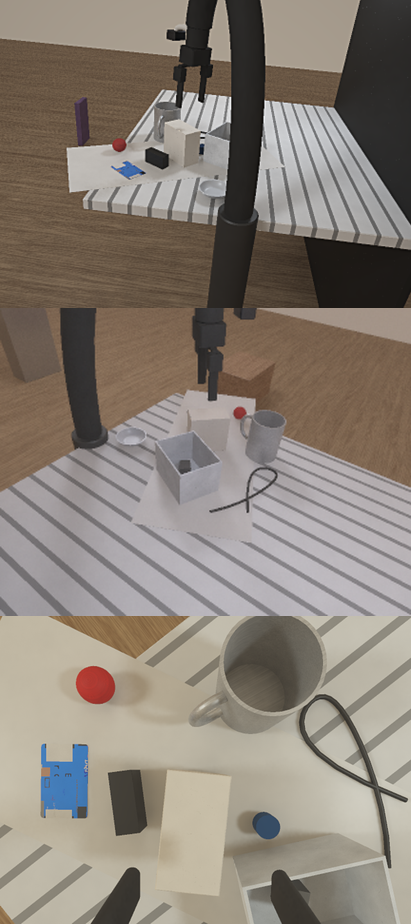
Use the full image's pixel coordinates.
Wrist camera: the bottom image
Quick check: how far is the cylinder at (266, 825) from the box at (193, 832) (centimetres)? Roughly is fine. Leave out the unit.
11
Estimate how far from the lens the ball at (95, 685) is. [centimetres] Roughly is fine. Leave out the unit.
28
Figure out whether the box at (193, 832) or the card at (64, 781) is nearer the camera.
box
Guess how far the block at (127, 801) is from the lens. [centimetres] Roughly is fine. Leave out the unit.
28
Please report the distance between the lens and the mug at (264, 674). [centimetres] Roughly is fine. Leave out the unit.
31
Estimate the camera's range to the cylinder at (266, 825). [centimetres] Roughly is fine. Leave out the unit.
30
